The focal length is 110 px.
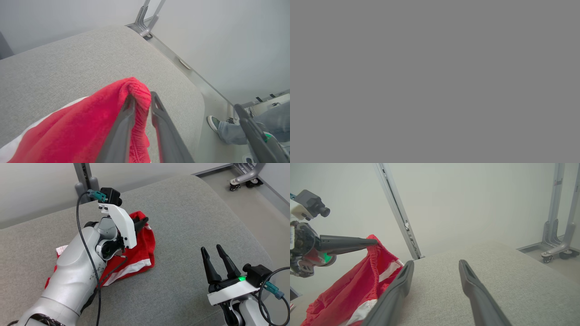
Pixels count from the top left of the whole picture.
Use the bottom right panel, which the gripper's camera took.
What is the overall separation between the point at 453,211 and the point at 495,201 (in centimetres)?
27.4

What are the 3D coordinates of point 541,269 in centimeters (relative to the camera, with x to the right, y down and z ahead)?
(24.5, 6.0, 24.7)

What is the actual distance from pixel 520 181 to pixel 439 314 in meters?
0.875

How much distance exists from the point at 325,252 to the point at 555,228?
1232 millimetres

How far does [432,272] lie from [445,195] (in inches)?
19.75

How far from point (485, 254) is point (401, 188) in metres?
0.570

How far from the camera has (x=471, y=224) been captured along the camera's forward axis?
0.752 m

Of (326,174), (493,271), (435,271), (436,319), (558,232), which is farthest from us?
(558,232)

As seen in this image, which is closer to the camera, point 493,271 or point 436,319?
point 436,319

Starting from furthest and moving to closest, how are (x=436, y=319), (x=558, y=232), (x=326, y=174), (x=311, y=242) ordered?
(x=558, y=232) > (x=326, y=174) > (x=436, y=319) > (x=311, y=242)

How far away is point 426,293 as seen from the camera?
0.909 feet

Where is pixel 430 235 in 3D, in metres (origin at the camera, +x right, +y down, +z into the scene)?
(-0.026, -0.060, 0.753)

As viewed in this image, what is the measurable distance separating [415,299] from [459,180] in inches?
25.69

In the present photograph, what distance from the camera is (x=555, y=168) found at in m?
0.656

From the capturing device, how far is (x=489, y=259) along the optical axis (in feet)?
1.092

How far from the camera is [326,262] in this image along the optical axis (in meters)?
0.198

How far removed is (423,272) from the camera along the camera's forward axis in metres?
0.366

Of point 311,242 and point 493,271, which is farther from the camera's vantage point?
point 493,271

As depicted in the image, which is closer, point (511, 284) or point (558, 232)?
point (511, 284)

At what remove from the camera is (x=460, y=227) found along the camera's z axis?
752mm

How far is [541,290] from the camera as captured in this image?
20.4 cm

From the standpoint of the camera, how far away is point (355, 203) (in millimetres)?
631

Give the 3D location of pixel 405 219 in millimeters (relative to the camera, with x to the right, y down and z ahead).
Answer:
(-180, -151, 703)
